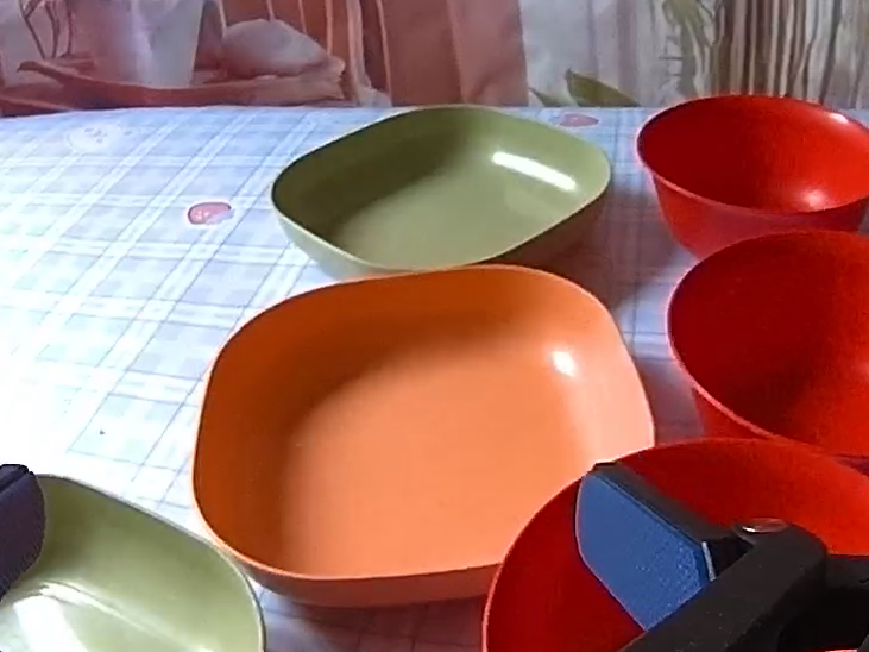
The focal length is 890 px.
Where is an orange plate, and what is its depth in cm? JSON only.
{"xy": [420, 428], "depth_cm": 32.6}
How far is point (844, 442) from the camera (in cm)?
27.1
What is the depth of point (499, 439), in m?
0.312
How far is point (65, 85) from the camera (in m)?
0.838
